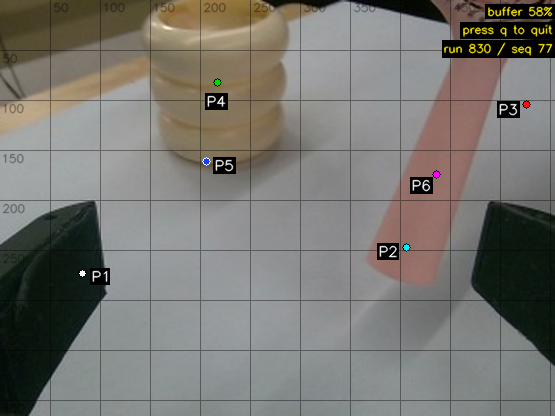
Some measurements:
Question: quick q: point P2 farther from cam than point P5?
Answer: No.

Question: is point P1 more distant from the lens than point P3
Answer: No.

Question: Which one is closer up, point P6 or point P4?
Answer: It's point P6.

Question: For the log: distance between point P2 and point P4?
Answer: Straight line: 16 cm.

